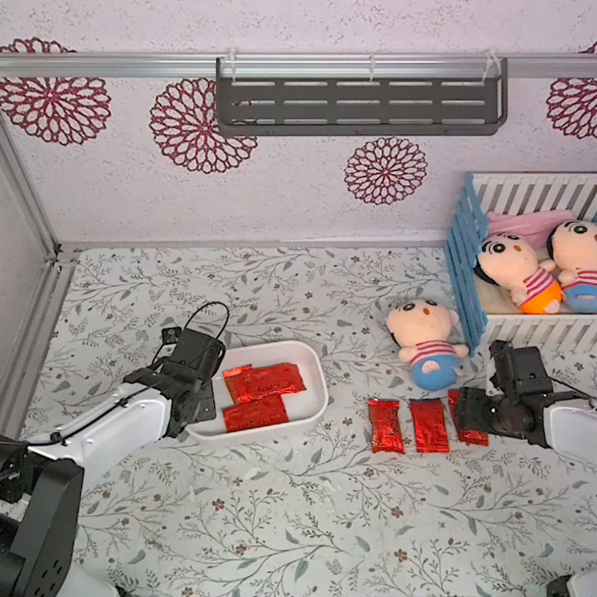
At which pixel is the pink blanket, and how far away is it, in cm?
(535, 228), 111.7 cm
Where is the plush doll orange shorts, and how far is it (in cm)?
(511, 263), 103.0 cm
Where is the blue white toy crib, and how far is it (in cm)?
(541, 262), 105.4 cm
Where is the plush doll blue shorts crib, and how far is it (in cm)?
(583, 251), 102.0 cm
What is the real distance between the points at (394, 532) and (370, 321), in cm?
40.9
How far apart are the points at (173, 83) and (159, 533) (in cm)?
75.6
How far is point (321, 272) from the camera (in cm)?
119.3
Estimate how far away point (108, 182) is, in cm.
115.2
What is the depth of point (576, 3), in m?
0.899
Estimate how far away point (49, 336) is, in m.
1.099
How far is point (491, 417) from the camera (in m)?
0.837
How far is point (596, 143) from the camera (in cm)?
110.6
